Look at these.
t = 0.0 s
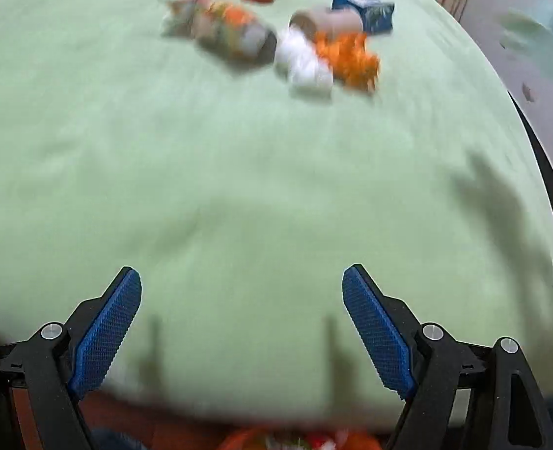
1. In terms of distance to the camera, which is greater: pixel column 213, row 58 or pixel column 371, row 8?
pixel column 371, row 8
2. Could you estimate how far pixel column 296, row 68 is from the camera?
around 228 millimeters
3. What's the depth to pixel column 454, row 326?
around 155 millimeters
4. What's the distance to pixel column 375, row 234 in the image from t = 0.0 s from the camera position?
around 176 millimeters
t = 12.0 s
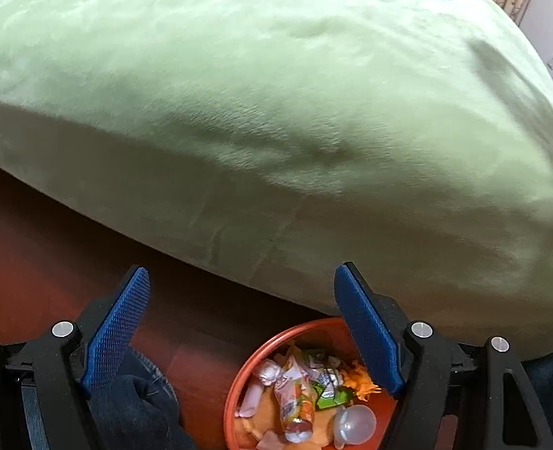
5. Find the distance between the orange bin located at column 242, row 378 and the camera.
around 283 millimeters
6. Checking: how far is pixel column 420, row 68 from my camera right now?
around 173 millimeters
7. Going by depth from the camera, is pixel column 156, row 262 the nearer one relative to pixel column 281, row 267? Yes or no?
no
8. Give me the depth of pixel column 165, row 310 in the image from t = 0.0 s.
around 144 millimeters
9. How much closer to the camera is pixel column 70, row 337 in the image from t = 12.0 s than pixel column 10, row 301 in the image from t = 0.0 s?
66 millimeters
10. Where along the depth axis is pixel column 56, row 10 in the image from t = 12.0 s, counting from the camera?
around 187 millimeters
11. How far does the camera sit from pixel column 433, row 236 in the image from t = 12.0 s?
around 180 millimeters
